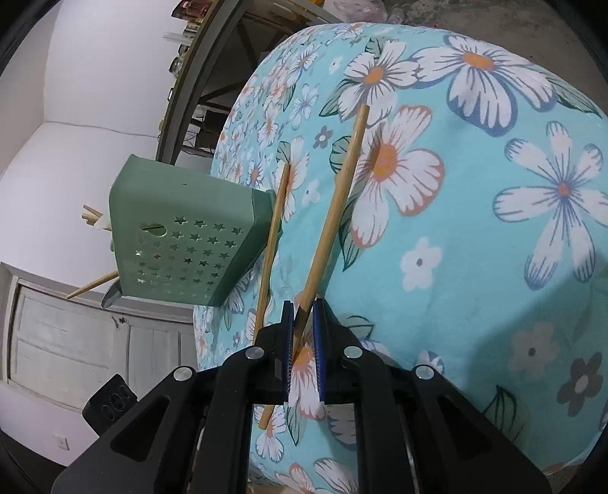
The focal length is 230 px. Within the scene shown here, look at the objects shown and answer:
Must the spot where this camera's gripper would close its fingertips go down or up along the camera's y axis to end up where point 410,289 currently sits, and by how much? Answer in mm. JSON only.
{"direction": "up", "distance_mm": 23}

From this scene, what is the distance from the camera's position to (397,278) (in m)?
0.083

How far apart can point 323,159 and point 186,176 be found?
0.375 ft

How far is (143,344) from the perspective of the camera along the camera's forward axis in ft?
4.281

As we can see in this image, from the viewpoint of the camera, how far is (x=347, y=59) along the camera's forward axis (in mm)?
131

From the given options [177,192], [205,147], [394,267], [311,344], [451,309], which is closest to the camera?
[451,309]

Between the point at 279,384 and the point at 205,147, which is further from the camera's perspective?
the point at 205,147

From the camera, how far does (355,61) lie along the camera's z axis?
0.403ft

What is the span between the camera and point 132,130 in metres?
1.704

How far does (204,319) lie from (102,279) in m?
0.208

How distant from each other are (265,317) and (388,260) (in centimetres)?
11.4

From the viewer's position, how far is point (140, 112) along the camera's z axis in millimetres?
1569

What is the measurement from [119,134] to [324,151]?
8.839ft

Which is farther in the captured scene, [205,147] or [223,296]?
[205,147]

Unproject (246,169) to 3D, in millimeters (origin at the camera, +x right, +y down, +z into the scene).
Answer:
(-73, -111, 298)

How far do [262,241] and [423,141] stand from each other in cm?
15.3

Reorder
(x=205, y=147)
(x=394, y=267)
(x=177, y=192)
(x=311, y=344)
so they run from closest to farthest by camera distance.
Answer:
(x=394, y=267), (x=311, y=344), (x=177, y=192), (x=205, y=147)

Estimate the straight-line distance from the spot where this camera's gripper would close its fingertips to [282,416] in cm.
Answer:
7.7

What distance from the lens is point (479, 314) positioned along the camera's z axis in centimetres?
5.4

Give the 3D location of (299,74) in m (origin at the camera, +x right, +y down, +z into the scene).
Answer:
(-0.001, -0.189, 0.198)

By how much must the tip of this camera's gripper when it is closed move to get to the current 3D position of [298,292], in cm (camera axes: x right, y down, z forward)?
(-0.3, -1.2, 1.0)

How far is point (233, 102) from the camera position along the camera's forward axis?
159.0cm

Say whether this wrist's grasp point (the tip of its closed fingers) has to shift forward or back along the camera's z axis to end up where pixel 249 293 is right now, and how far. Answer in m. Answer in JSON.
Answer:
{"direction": "forward", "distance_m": 0.078}

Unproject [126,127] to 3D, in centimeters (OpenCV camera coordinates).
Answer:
(-178.9, -127.4, 164.5)

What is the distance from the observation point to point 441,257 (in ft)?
0.225

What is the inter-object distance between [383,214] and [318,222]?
0.157ft
